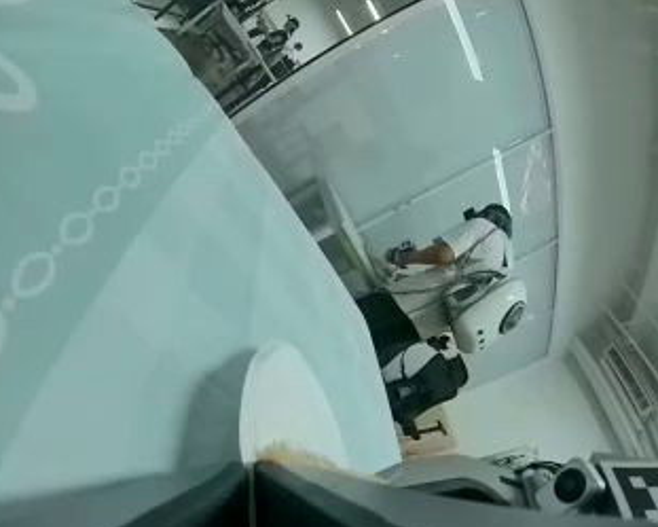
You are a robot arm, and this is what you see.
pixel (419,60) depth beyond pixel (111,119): 1.59 meters
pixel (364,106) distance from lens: 1.83 meters
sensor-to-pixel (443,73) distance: 1.78 meters
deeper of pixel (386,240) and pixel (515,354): pixel (515,354)
